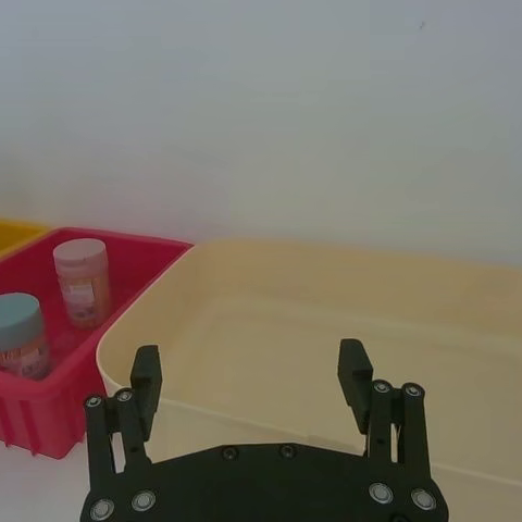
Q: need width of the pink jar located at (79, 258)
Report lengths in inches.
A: 1.8 in
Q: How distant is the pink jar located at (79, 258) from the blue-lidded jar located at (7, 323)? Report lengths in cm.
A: 11.4 cm
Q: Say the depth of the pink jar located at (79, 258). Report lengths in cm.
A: 40.0 cm
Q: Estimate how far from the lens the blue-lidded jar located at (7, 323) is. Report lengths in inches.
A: 11.7 in
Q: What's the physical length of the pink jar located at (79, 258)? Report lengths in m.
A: 0.089 m
